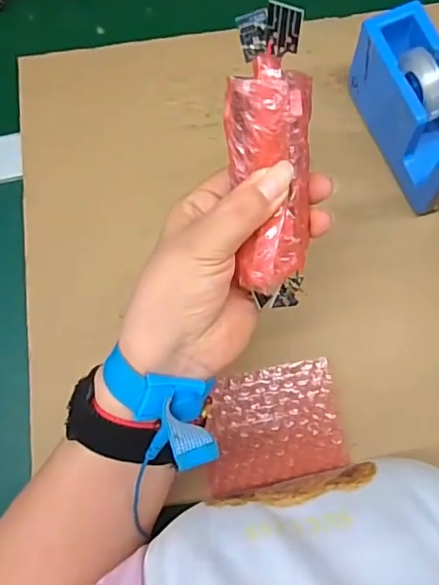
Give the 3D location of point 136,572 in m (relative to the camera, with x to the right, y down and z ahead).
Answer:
(-0.038, 0.140, 0.268)

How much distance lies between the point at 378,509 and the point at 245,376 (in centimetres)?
14.3

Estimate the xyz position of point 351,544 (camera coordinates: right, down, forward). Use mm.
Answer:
(63, 118, 237)

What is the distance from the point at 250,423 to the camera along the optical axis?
1.210 ft

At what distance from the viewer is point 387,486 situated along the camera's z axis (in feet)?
0.855

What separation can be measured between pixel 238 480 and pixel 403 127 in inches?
10.82

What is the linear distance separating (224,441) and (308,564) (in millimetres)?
141

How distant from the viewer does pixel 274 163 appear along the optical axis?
0.801 feet

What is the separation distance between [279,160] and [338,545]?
18.1 cm

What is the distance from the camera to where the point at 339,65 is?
434mm

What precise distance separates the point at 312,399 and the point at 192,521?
0.412 feet

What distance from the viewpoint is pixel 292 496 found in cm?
27.9

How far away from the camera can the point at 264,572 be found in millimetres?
235

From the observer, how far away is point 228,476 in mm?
371

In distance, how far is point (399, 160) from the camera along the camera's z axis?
0.384 meters

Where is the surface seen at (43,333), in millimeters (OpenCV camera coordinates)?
(-131, 33, 431)

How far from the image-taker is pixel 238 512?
0.271 metres
